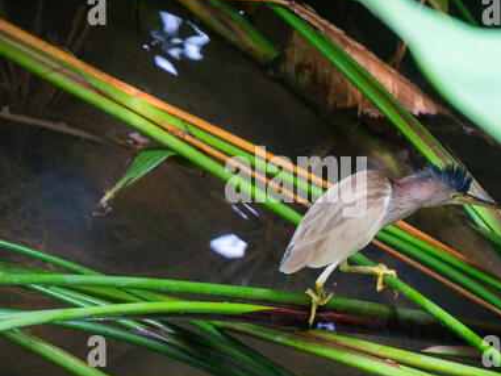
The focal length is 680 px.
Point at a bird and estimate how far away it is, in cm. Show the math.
Position in the image: (367, 217)
Endpoints: (280, 267), (464, 170)
Apparent size = √((464 - 280)² + (267 - 170)²) = 208 px
Real size ≈ 22.7 cm
Distance from the camera = focal length · real size / apparent size = 680 · 22.7 / 208 = 74.2 cm
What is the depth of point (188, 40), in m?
1.06
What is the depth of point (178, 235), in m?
0.97
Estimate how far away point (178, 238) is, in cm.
96.8
